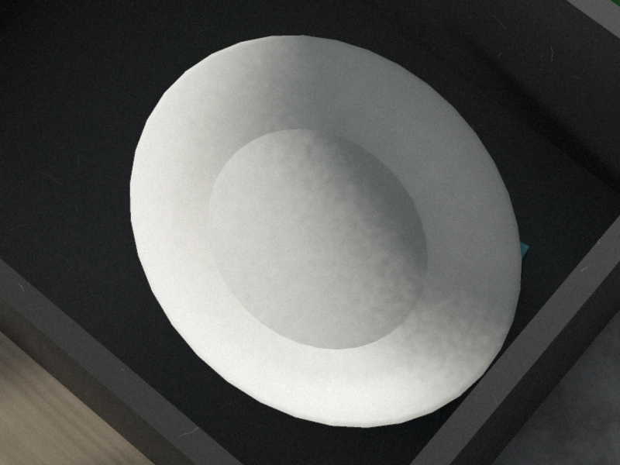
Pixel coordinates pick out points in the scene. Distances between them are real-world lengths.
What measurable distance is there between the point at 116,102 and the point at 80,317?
13.2 centimetres

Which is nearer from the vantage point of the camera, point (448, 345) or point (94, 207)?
point (448, 345)

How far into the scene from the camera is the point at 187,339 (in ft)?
2.63

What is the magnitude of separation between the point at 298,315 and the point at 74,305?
0.17 m

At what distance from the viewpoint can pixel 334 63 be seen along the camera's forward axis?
2.962 ft

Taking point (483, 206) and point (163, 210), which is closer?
point (163, 210)

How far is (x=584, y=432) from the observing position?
93.0cm

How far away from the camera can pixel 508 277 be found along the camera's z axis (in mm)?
889

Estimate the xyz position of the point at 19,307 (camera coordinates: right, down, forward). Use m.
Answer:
(-0.134, 0.035, 0.788)

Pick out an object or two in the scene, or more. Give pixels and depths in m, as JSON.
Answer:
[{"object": "plate", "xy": [325, 231], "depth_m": 0.877}]

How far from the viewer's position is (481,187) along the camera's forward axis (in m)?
0.91

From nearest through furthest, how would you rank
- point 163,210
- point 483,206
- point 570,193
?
point 163,210 → point 483,206 → point 570,193

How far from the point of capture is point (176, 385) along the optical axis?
945 millimetres

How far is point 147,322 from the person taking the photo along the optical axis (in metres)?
0.96

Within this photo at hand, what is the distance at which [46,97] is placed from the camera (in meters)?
1.01

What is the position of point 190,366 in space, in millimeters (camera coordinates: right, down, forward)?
(-67, 74, 948)

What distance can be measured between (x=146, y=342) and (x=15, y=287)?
0.17 meters

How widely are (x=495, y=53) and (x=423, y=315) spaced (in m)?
0.16
